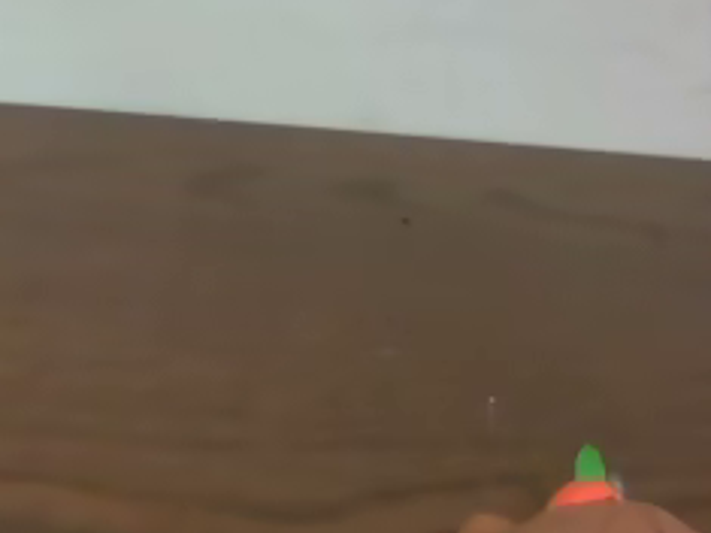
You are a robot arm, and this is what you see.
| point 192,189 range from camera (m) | 0.52 |
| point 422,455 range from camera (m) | 0.37 |
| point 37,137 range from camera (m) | 0.54 |
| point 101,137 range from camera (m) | 0.55 |
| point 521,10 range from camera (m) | 0.58 |
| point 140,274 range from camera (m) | 0.44 |
